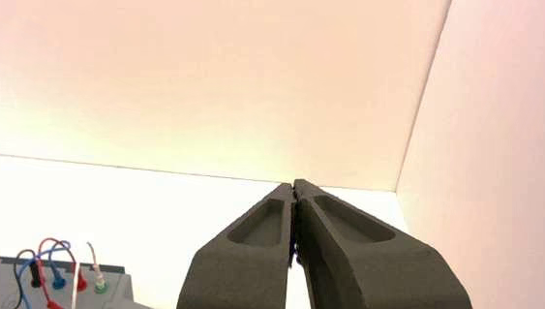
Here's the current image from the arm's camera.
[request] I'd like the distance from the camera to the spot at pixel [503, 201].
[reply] Around 46.1 centimetres.
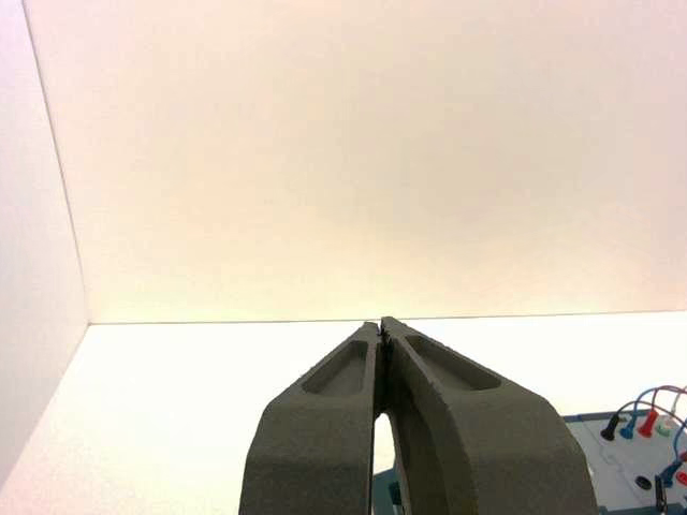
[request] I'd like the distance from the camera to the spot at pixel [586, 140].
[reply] Around 67.9 centimetres.
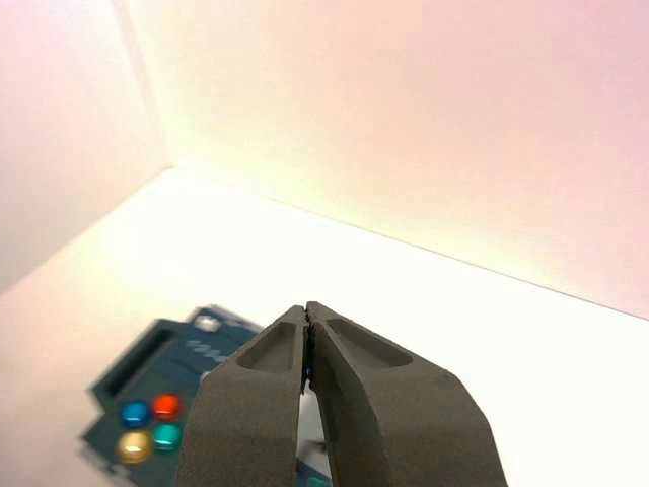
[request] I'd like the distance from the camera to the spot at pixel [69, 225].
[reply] Around 75.7 centimetres.
